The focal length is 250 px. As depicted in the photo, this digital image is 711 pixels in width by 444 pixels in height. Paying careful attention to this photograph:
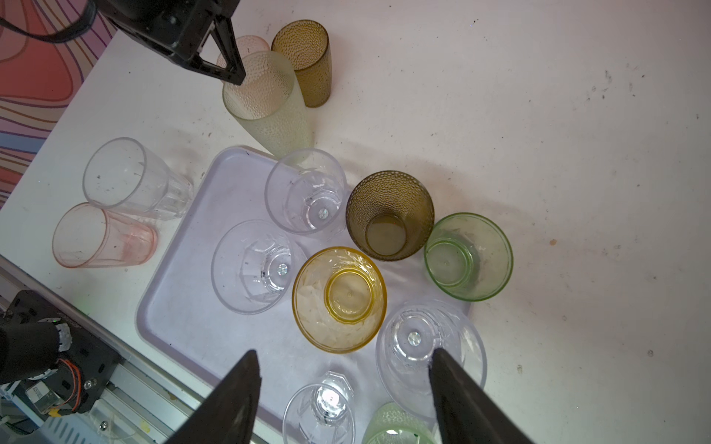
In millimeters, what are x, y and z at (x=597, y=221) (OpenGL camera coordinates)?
(293, 0, -284)

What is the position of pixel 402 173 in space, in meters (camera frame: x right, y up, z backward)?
(0.055, 0.040, -0.223)

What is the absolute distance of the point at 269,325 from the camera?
309mm

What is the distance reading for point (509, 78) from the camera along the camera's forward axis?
0.340 metres

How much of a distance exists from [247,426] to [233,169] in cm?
34.0

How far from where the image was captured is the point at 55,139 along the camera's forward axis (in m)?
0.442

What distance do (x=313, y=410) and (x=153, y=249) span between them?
0.298 metres

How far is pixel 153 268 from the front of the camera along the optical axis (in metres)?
0.354

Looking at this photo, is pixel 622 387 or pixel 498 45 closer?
pixel 622 387

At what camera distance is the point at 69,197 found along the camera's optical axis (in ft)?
1.332

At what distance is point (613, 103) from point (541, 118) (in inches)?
3.28

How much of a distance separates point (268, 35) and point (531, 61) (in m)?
0.402

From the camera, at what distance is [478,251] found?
266mm

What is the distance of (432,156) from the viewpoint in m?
0.330

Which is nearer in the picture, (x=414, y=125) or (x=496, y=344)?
(x=496, y=344)

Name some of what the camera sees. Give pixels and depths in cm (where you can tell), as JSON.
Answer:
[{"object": "tray", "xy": [184, 307], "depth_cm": 33.0}, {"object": "amber glass", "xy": [338, 300]}, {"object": "short olive glass", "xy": [388, 215]}]

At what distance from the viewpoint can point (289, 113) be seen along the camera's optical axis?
0.865 ft

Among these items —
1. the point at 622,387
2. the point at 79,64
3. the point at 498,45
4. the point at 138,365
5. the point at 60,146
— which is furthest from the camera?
the point at 79,64
